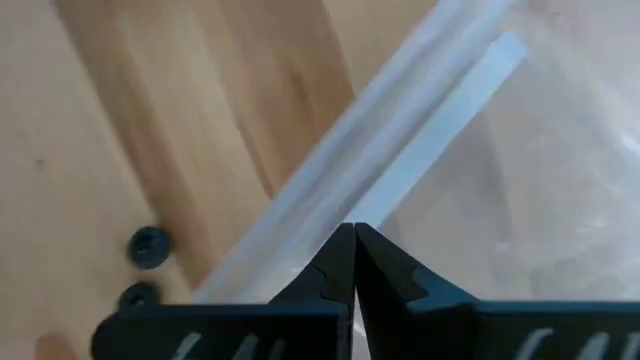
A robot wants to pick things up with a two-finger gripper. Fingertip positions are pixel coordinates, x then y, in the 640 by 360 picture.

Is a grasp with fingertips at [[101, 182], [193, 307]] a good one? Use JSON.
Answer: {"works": true}

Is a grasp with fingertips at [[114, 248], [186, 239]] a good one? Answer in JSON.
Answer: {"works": true}

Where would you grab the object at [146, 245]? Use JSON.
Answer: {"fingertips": [[106, 248], [195, 244]]}

